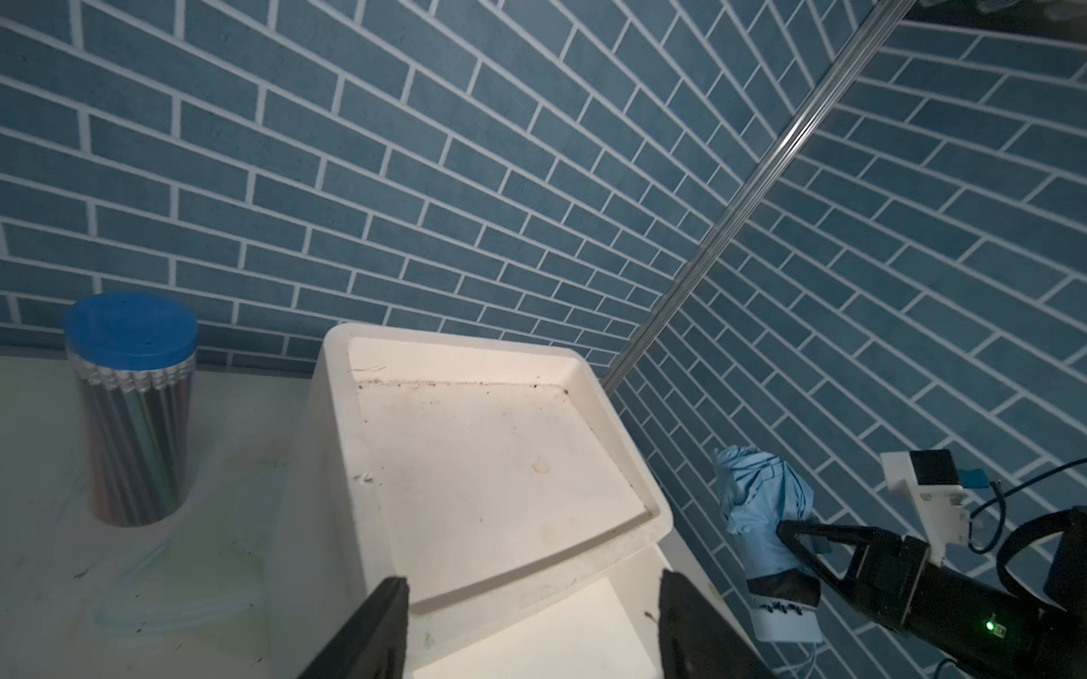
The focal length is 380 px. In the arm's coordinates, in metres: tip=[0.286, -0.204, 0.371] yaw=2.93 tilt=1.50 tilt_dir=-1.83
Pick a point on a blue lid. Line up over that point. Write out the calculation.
Blue lid: at (130, 331)
Where the gripper would land: below the picture
Offset right in the picture ≈ -0.228 m
Offset up in the picture ≈ 0.184 m
Picture right, in the arm's axes = (cos(yaw), sin(yaw)) = (cos(2.93), sin(2.93)) = (-0.978, 0.210)
Picture up, in the arm's axes = (-sin(yaw), cos(yaw)) = (-0.210, -0.978)
Move = offset right × picture right + offset up × picture up = -0.228 × (-0.978, 0.210) + 0.184 × (-0.210, -0.978) = (0.184, -0.228) m
Goal = tip + move = (0.286, -0.204) + (0.184, -0.228) = (0.470, -0.432) m
Length of the move = √(0.184² + (-0.228)²) = 0.293 m
Already lined up (within 0.02 m)? 0.293 ≥ 0.02, so no
